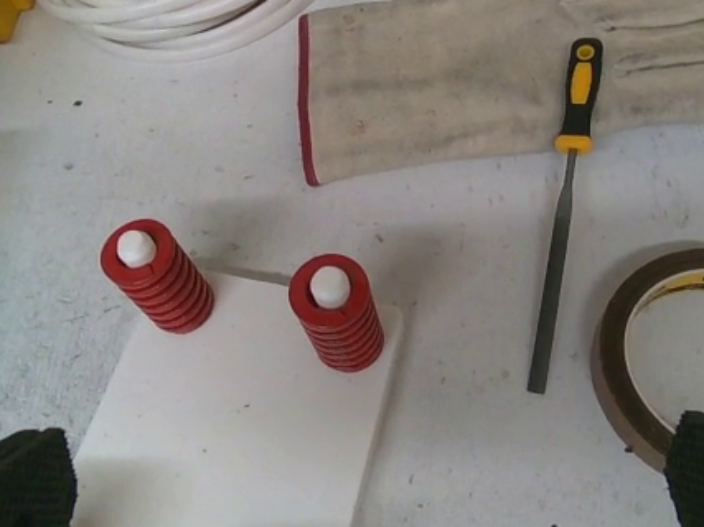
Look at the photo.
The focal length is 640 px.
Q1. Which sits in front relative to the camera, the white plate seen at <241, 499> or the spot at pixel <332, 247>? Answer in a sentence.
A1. Of the spot at pixel <332, 247> and the white plate seen at <241, 499>, the one nearer the lens is the white plate seen at <241, 499>.

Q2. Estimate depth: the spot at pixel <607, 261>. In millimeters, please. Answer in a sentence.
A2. In camera coordinates, the spot at pixel <607, 261> has a depth of 298 mm.

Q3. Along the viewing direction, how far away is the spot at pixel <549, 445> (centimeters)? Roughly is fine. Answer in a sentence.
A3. The spot at pixel <549, 445> sits 26 cm from the camera.

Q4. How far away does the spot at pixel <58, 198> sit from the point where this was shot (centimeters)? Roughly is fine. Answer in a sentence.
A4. In camera coordinates, the spot at pixel <58, 198> has a depth of 35 cm.

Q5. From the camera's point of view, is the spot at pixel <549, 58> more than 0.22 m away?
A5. yes

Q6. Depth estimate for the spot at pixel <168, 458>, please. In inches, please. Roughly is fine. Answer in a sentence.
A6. The z-distance from the camera to the spot at pixel <168, 458> is 10 in.

